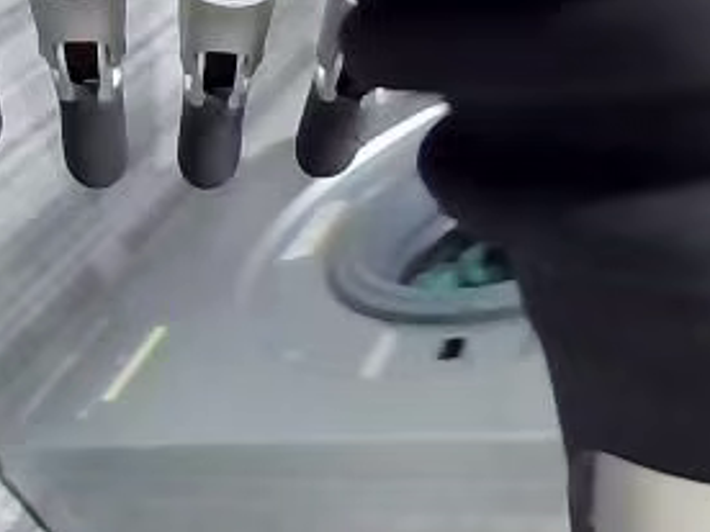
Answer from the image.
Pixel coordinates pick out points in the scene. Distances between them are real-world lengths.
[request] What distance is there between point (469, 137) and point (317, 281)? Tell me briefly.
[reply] Around 61.5cm, point to point.
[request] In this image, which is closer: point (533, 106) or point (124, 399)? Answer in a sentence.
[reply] I'd say point (533, 106).
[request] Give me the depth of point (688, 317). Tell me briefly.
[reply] Estimated at 7.3cm.
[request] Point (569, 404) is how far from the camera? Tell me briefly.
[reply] 9.4cm.
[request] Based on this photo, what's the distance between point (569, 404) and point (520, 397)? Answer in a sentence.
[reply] I get 33.7cm.
